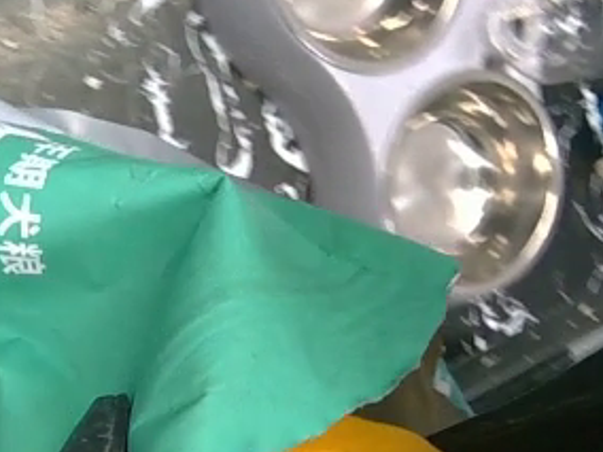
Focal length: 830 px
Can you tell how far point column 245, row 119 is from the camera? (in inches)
20 inches

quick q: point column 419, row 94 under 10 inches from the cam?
No

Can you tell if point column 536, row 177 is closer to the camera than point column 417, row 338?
No

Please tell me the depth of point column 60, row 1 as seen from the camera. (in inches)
17 inches

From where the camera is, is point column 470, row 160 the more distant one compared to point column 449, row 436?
Yes

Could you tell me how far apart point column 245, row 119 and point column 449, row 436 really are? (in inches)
14 inches

